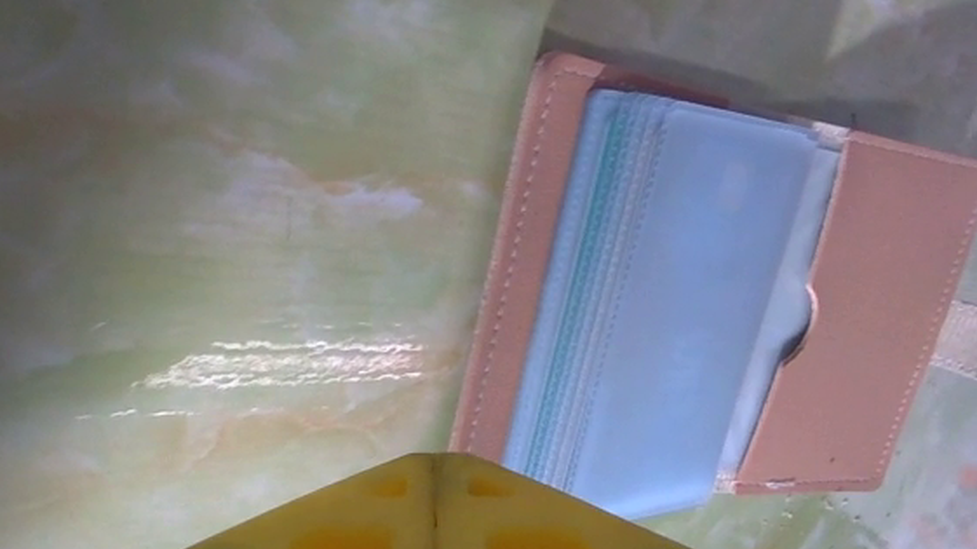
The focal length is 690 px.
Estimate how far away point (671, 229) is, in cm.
14.0
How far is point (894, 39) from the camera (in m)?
0.190
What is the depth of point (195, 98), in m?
0.098
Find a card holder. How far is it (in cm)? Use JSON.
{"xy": [685, 243], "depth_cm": 14.3}
